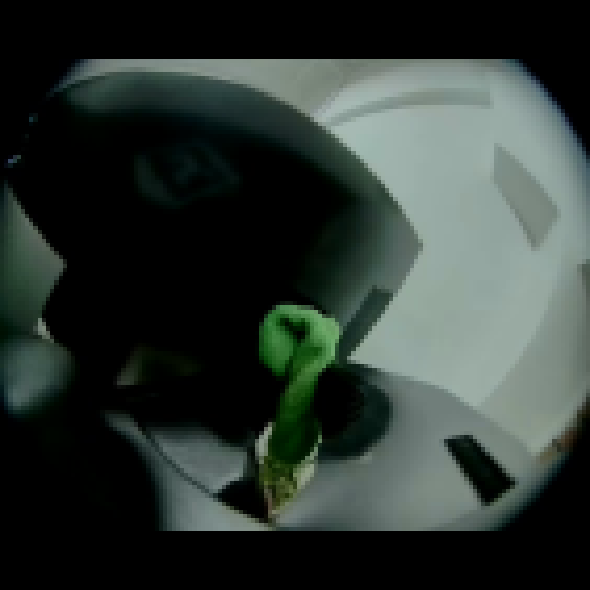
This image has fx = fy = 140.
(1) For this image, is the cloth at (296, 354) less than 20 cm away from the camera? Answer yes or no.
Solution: yes
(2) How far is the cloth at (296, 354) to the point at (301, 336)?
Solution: about 1.3 cm
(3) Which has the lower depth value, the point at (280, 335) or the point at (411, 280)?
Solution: the point at (280, 335)
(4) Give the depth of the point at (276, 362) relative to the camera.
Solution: about 8.0 cm
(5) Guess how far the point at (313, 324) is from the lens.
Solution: about 7.9 cm
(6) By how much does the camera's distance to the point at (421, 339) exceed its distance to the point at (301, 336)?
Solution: about 20.1 cm
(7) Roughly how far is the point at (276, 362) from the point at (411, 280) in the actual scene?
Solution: about 44.4 cm
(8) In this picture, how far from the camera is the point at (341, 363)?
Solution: about 7.6 cm
